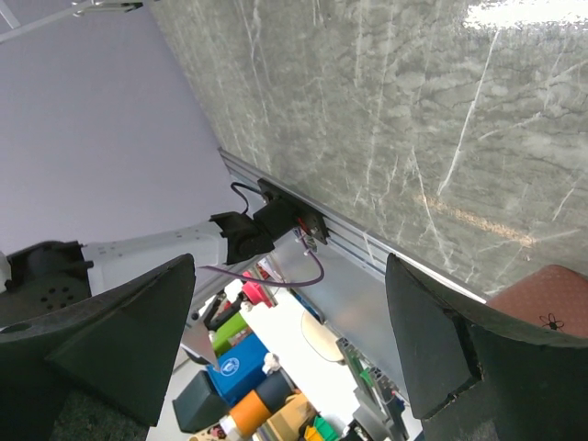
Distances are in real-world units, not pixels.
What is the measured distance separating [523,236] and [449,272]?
116 mm

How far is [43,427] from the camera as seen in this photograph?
0.222 feet

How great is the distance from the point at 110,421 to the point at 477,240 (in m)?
0.297

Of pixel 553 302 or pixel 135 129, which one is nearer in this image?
pixel 553 302

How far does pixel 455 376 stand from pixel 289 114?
409 mm

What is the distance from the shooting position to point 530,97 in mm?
200

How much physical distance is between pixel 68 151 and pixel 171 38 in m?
0.288

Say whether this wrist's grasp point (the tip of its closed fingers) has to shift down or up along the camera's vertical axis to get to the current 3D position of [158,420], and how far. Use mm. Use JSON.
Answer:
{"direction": "down", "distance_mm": 46}

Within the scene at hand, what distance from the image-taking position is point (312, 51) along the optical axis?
0.336 m

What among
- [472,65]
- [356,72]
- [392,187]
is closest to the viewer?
[472,65]

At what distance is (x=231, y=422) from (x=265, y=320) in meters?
0.801

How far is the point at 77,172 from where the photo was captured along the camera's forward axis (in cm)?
69.9

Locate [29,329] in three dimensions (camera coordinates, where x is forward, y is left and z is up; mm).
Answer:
(73, 55, -23)

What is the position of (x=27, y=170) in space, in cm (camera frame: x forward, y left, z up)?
(65.3, 50.1, 8.8)

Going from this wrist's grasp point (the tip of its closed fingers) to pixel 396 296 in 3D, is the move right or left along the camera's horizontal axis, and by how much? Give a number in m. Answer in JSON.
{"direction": "right", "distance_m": 0.039}

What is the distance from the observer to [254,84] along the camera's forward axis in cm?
48.2

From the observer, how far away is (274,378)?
276.0cm

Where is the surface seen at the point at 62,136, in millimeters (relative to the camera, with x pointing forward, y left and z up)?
(663, 443, 153)

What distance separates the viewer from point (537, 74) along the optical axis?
0.190 metres

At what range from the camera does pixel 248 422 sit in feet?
8.443

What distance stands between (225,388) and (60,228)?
7.879 ft

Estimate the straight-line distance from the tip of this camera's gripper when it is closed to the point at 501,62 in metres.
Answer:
0.168

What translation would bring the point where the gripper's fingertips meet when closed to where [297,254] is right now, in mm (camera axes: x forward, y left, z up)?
(699, 3, -67)

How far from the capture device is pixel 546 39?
17.8 cm

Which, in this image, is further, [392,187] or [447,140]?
[392,187]

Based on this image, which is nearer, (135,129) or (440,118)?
(440,118)

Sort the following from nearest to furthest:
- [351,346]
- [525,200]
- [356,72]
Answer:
[525,200] < [356,72] < [351,346]
